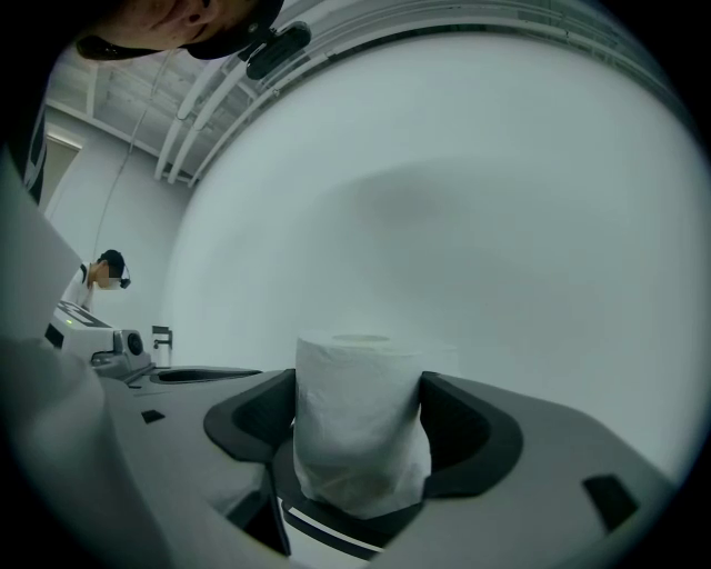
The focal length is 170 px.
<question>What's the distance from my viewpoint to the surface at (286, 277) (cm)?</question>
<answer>Approximately 23.1 cm</answer>
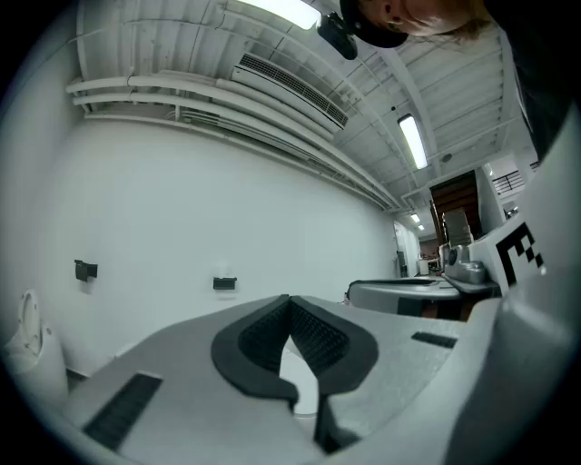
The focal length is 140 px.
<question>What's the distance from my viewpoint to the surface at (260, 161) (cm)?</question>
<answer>Approximately 150.0 cm</answer>
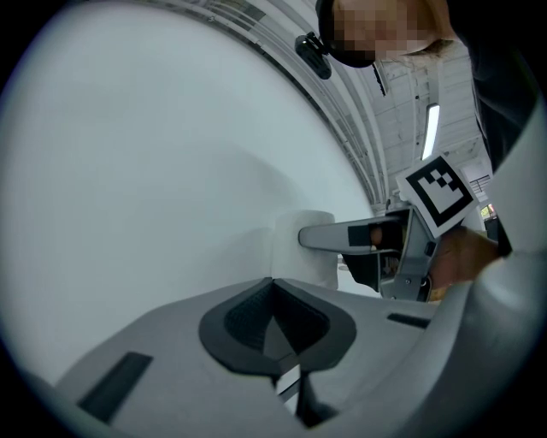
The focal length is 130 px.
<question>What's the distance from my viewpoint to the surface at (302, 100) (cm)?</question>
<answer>Approximately 80.8 cm</answer>
